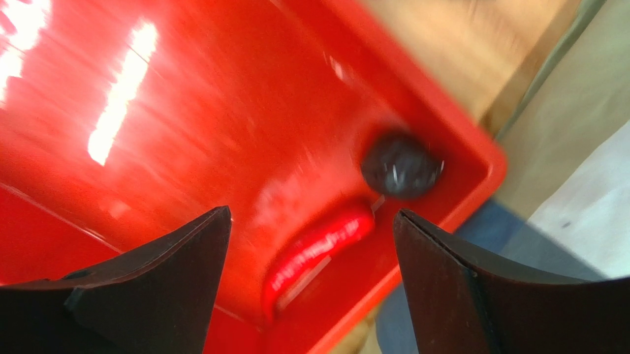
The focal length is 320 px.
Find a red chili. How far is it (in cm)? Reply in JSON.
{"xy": [344, 226], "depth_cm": 27.7}
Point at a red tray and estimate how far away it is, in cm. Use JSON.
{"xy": [191, 106], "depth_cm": 25.4}
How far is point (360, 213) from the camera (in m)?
0.280
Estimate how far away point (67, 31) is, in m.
0.226
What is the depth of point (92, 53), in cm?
23.3
